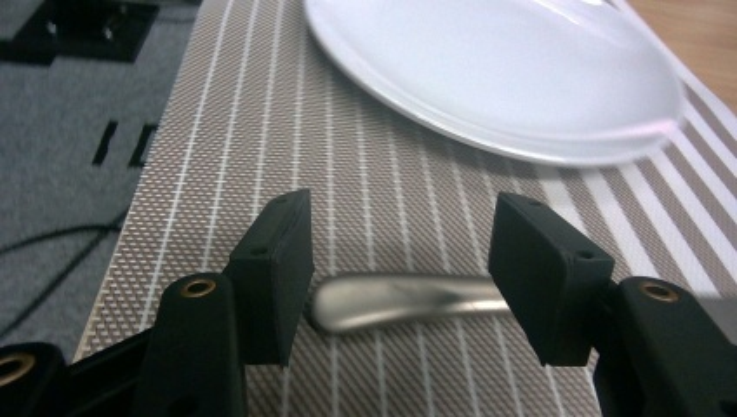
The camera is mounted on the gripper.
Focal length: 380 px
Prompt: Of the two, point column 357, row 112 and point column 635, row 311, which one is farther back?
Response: Point column 357, row 112.

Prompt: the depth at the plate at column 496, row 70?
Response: 20.3 cm.

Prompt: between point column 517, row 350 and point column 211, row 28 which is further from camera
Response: Point column 211, row 28.

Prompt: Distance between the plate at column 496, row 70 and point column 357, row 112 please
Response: 8.6 cm.

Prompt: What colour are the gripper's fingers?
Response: Black

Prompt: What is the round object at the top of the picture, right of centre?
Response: A white plate

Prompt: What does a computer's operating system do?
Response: It manages the computer's hardware and lets other programs run on it.

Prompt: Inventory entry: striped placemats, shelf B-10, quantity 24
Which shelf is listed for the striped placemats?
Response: The striped placemats are listed on shelf B-10.

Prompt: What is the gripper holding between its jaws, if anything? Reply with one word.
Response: Nothing

